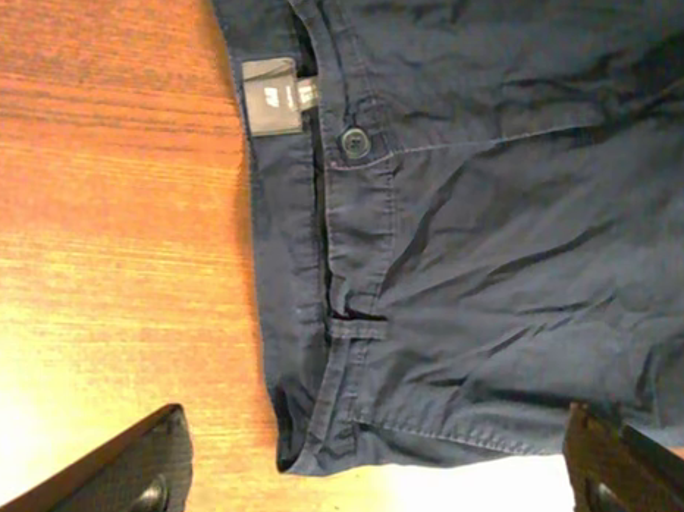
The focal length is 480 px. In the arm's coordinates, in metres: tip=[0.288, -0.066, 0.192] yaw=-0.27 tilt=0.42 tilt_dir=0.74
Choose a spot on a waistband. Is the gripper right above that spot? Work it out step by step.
Waistband: pixel (295, 288)
Spot straight below the gripper: (304, 283)
Gap right in the picture: about -0.006 m
Gap up in the picture: about -0.003 m
Picture right, in the arm's axes = (cos(yaw), sin(yaw)) = (cos(-0.27), sin(-0.27)) = (0.964, -0.267)
Picture up, in the arm's axes = (-sin(yaw), cos(yaw)) = (0.267, 0.964)
Move = gap right * picture right + gap up * picture up = -0.006 * (0.964, -0.267) + (-0.003) * (0.267, 0.964) = (-0.007, -0.001) m
Target = tip + move = (0.288, -0.066) + (-0.007, -0.001) = (0.281, -0.067) m
Distance to move = sqrt((-0.007)^2 + (-0.001)^2) = 0.007 m
Lined up (within 0.02 m)? 0.007 < 0.02, so yes
